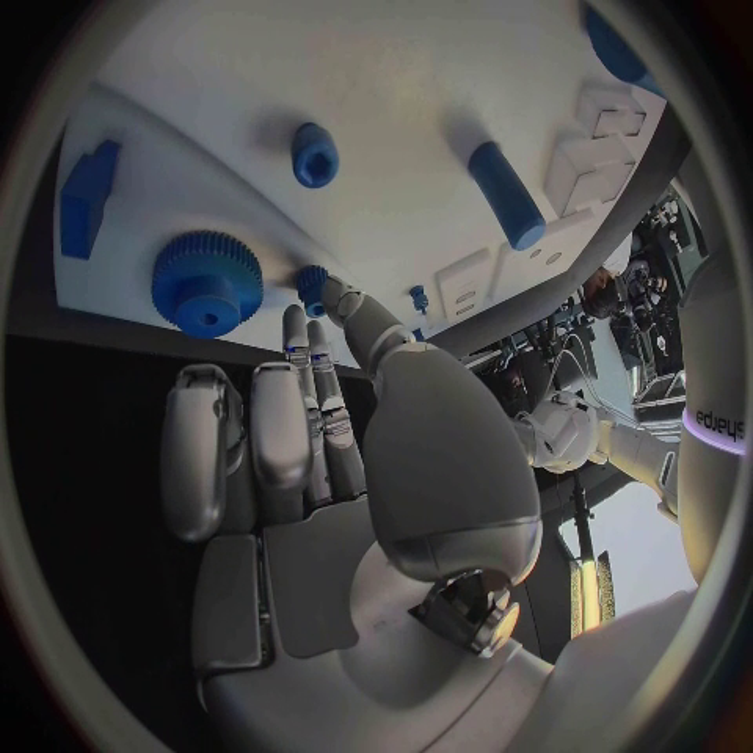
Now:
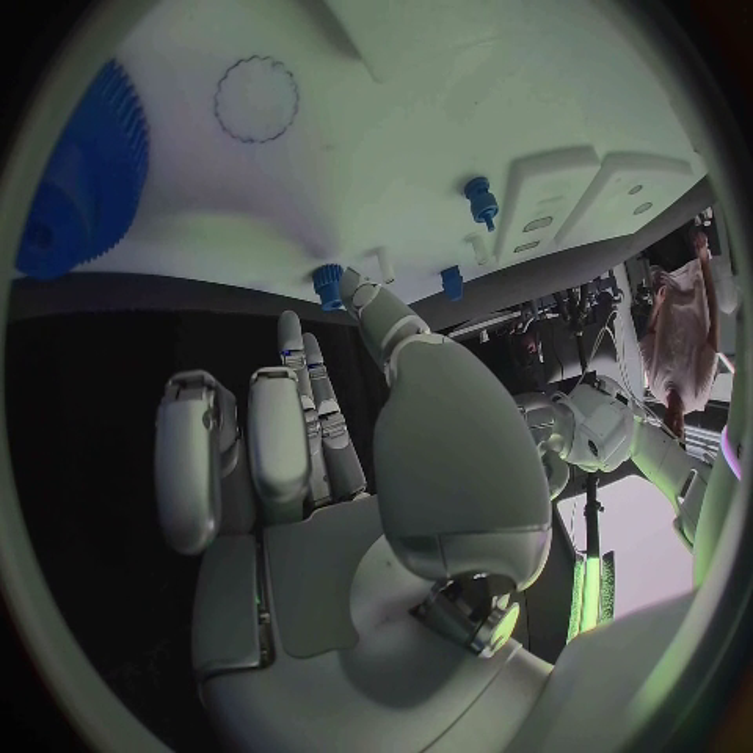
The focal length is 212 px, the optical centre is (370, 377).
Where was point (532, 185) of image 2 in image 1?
[449, 283]
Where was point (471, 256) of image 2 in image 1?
[424, 323]
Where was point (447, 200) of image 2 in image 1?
[400, 299]
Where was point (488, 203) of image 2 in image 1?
[422, 300]
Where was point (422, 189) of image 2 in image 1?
[385, 298]
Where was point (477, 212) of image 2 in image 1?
[417, 305]
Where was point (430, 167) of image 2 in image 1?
[387, 289]
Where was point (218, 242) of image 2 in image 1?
[276, 329]
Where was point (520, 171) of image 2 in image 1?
[439, 278]
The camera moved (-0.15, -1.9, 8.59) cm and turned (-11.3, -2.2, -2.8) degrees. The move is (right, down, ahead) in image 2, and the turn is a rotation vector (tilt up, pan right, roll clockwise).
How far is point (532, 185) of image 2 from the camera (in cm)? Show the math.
Same point in image 1: (449, 283)
Lens distortion: too large to triangulate
Depth by eye ≈ 7.3 cm
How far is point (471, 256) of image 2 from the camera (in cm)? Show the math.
Same point in image 1: (424, 323)
Lens distortion: too large to triangulate
Depth by eye ≈ 17.0 cm
